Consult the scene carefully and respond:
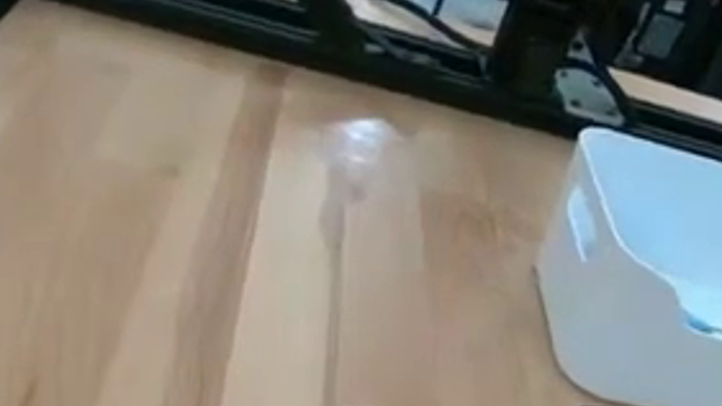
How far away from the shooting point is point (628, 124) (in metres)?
0.64

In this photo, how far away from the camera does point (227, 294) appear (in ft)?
1.28

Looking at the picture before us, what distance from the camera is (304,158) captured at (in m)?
0.51

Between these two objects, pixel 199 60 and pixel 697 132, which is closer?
pixel 199 60

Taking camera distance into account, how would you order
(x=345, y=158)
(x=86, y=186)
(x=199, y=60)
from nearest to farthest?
(x=86, y=186), (x=345, y=158), (x=199, y=60)

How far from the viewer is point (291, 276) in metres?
0.41

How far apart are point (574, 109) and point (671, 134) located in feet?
0.30

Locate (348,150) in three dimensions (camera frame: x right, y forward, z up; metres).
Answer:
(-0.007, 0.531, 0.032)

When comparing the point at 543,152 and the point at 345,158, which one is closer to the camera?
the point at 345,158

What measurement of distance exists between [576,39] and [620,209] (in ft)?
0.66

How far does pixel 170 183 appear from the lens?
1.477 feet

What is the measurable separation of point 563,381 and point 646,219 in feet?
0.40

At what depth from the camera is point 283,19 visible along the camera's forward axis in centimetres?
63.0

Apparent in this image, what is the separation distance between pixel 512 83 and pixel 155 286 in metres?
0.35

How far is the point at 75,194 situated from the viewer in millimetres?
421

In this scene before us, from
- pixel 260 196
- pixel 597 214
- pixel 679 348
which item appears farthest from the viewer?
pixel 260 196

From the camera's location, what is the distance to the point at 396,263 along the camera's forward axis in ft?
1.46

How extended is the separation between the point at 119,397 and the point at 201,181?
164 mm

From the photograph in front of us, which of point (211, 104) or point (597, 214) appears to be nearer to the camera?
point (597, 214)

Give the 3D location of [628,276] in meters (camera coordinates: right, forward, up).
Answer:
(0.117, 0.356, -0.032)

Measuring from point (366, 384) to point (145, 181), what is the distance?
6.67 inches

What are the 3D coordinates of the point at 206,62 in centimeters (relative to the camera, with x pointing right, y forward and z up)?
(-10.3, 57.8, 9.3)

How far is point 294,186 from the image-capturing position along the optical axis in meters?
0.48
